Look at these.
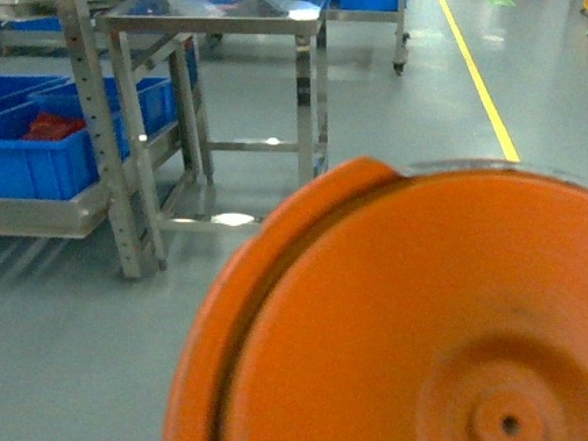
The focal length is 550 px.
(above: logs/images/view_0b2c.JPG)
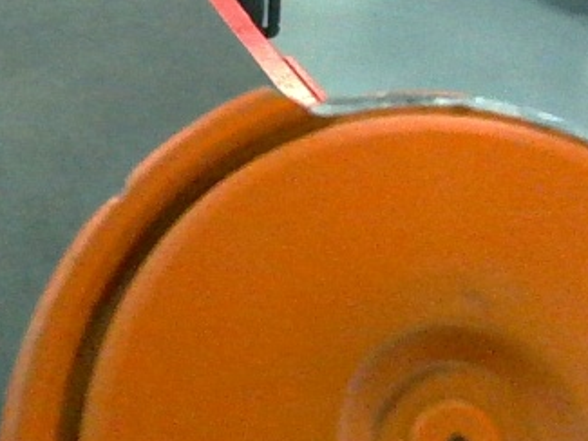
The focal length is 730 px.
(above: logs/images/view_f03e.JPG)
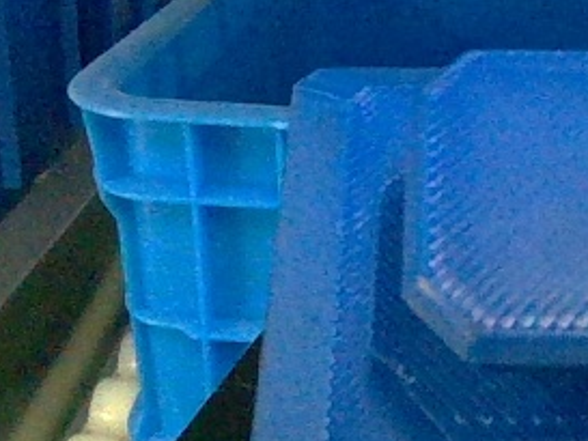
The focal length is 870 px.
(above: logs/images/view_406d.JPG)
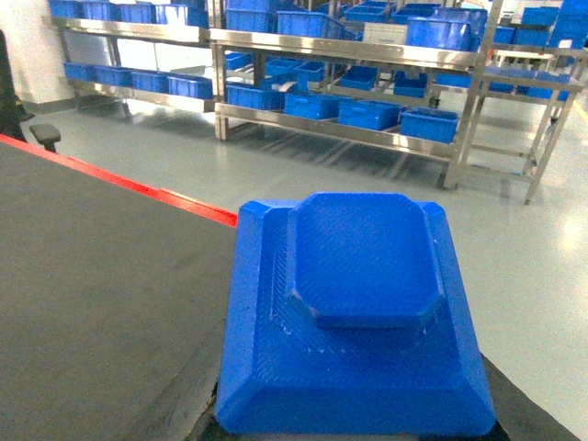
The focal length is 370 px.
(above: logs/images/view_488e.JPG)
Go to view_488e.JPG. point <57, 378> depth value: 31.8 centimeters
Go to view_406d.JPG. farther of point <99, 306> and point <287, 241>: Point <99, 306>
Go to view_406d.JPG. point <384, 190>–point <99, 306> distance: 44.0 centimeters
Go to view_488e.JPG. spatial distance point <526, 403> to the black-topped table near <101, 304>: 42.0 centimeters
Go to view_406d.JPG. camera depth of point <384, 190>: 6.8 centimeters
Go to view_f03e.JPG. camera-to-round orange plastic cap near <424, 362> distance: 7.4 centimeters
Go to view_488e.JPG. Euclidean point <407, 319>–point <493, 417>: 2.3 centimeters
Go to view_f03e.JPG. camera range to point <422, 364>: 7.4 centimeters
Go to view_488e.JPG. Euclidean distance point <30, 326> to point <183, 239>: 20.1 centimeters
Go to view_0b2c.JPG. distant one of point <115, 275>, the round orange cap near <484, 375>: Point <115, 275>
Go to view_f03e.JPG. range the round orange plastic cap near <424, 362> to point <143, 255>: 3.0 centimeters
